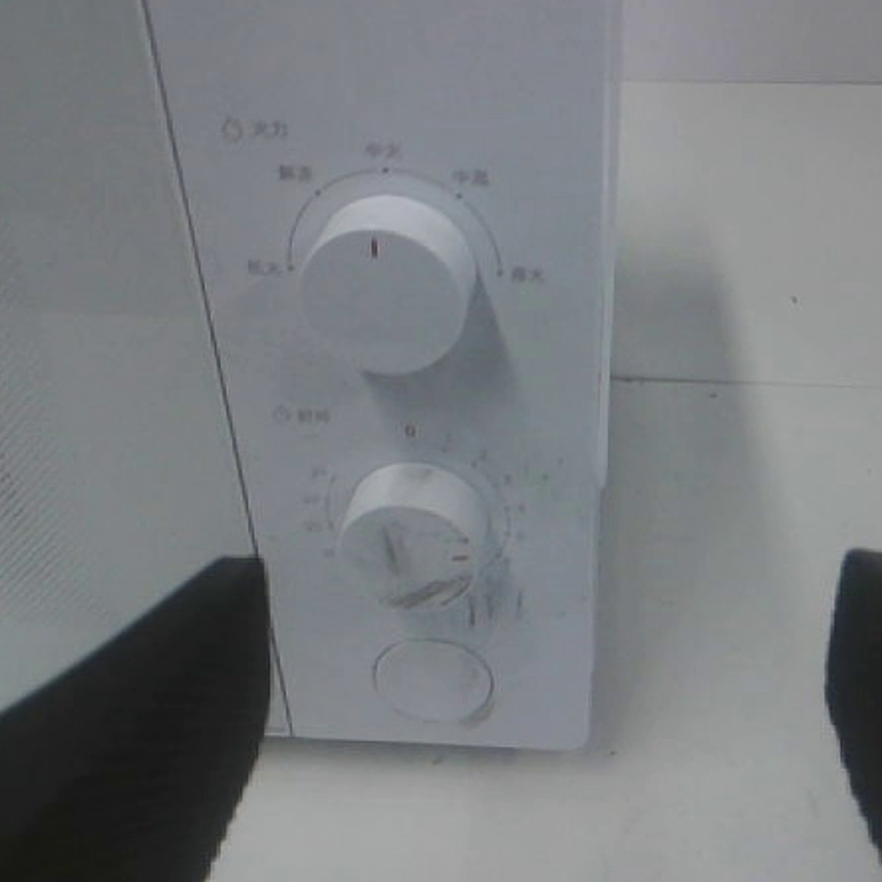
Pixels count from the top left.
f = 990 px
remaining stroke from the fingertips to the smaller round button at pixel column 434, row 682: 142 mm
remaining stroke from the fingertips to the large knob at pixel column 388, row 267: 101 mm
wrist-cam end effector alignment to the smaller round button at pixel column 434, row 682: left by 32 mm and down by 121 mm
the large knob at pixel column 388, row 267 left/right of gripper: left
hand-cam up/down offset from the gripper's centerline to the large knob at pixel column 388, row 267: up by 18 mm
